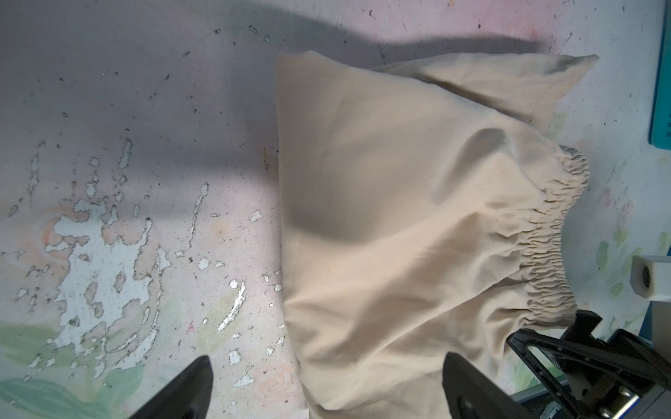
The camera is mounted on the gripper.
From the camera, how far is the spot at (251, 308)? 188 mm or so.
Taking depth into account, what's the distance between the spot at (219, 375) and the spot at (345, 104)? My estimate is 214 mm.
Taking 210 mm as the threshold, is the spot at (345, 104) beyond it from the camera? no
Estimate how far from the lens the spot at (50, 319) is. That's 146 mm.
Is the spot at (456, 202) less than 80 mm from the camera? no
